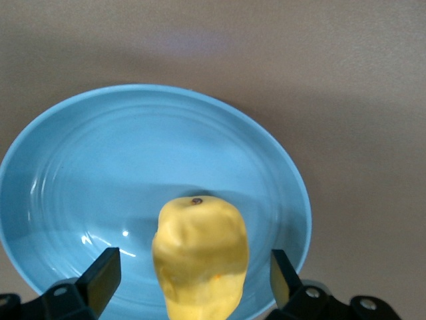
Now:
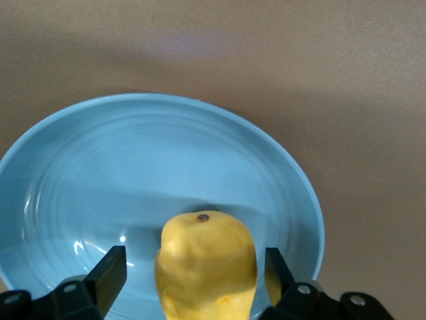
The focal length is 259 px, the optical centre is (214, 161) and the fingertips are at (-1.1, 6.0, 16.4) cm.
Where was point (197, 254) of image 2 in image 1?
[191, 234]
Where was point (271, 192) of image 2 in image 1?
[263, 179]
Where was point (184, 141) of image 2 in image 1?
[180, 130]
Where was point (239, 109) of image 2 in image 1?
[231, 99]
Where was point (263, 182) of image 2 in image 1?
[254, 169]
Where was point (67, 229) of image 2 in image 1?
[72, 220]
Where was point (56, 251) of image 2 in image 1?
[63, 242]
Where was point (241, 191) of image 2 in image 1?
[234, 177]
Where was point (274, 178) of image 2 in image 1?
[265, 166]
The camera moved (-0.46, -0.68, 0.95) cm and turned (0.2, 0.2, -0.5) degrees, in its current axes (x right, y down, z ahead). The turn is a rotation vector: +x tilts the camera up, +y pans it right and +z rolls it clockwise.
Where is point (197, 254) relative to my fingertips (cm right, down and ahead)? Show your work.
Same point in image 1: (191, 234)
Lens distortion: small
With the camera's turn undone = (191, 234) rotated by (-0.2, -0.2, 0.5) degrees = (189, 235)
Shift in y = 235 − 254 = -19 px
Pixels from centre = 235 − 161 = 74 px
Depth = (focal length × move down − pixels from centre × move ahead) / shift = (259 × (-0.68) − 74 × 0.95) / (-19) = (-176.12 − 70.3) / (-19) = -246.42 / (-19) = 13.0 cm
Right of the camera = (x − centre x) × depth / focal length = (197 − 214) × 13.0 / 259 = -0.9 cm
Down from the camera = (y − centre y) × depth / focal length = (254 − 161) × 13.0 / 259 = 4.7 cm
Offset = (right, down, depth) − fingertips = (-0.9, 4.7, 13.0) − (-1.1, 6.0, 16.4) = (0.2, -1.3, -3.4) cm
Between the fingers? maybe
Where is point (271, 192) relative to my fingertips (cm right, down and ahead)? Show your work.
Same point in image 1: (263, 179)
Lens distortion: small
With the camera's turn undone = (263, 179) rotated by (-0.2, -0.2, 0.5) degrees = (262, 180)
Shift in y = 180 − 192 = -12 px
Pixels from centre = 180 − 161 = 19 px
Depth = (focal length × move down − pixels from centre × move ahead) / shift = (259 × (-0.68) − 19 × 0.95) / (-12) = (-176.12 − 18.05) / (-12) = -194.17 / (-12) = 16.2 cm
Right of the camera = (x − centre x) × depth / focal length = (271 − 214) × 16.2 / 259 = 3.6 cm
Down from the camera = (y − centre y) × depth / focal length = (192 − 161) × 16.2 / 259 = 1.9 cm
Offset = (right, down, depth) − fingertips = (3.6, 1.9, 16.2) − (-1.1, 6.0, 16.4) = (4.7, -4.1, -0.2) cm
Between the fingers? no
